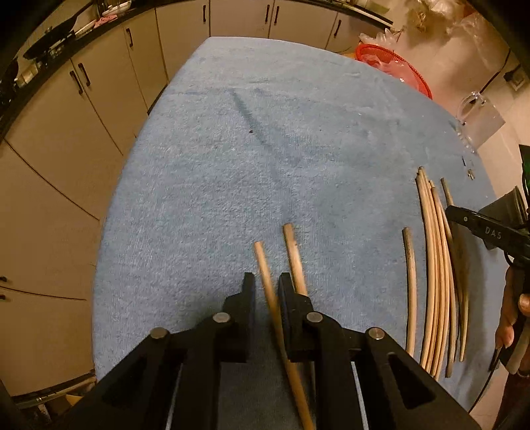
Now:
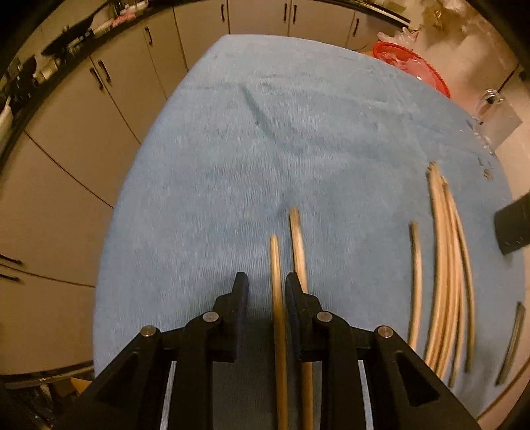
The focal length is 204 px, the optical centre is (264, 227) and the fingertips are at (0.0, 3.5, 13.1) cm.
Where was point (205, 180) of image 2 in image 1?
[202, 194]
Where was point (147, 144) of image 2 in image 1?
[136, 155]
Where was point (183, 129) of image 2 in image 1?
[174, 139]
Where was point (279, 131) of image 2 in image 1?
[274, 140]
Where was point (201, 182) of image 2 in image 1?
[198, 197]
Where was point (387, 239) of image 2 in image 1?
[381, 246]
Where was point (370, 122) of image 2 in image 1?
[360, 129]
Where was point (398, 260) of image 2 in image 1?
[393, 266]
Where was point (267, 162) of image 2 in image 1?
[265, 174]
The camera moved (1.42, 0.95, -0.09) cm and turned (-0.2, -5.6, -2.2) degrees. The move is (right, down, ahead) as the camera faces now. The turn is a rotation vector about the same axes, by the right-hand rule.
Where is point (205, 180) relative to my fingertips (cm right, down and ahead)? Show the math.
Match in image 1: (202, 194)
Lens distortion: small
Without the rotation = (202, 194) rotated by (0.2, 5.6, 2.2) degrees = (224, 192)
Shift in x = 224 − 205 = 19 px
Pixels from centre = 224 − 264 = -40 px
Depth = (focal length × move right − pixels from centre × move ahead) ÷ shift = (204 × 1.42 − (-40) × (-0.09)) ÷ 19 = (289.68 − 3.6) ÷ 19 = 286.08 ÷ 19 = 15.1 cm
Right of the camera ≈ -4.6 cm
Down from the camera ≈ -3.6 cm
From the fingertips = (right, down, depth) − fingertips = (-4.6, -3.6, 15.1) − (0.0, 3.5, 13.1) = (-4.6, -7.1, 2.0) cm
If I closed now, would that point be between the fingertips? no
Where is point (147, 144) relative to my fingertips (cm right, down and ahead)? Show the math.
Match in image 1: (136, 155)
Lens distortion: large, but it has little effect on this depth
Without the rotation = (136, 155) rotated by (0.2, 5.6, 2.2) degrees = (165, 154)
Shift in x = 165 − 147 = 18 px
Pixels from centre = 165 − 264 = -99 px
Depth = (focal length × move right − pixels from centre × move ahead) ÷ shift = (204 × 1.42 − (-99) × (-0.09)) ÷ 18 = (289.68 − 8.91) ÷ 18 = 280.77 ÷ 18 = 15.6 cm
Right of the camera ≈ -10.9 cm
Down from the camera ≈ -7.8 cm
From the fingertips = (right, down, depth) − fingertips = (-10.9, -7.8, 15.6) − (0.0, 3.5, 13.1) = (-10.9, -11.3, 2.5) cm
If I closed now, would that point be between the fingertips? no
